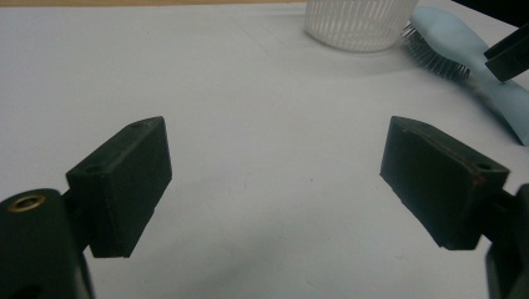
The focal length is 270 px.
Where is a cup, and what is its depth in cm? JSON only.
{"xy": [357, 25], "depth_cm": 29.8}
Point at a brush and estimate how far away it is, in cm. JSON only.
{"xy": [447, 47], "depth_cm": 29.2}
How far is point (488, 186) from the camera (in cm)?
6.8
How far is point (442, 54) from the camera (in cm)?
30.0
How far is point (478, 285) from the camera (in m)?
0.14
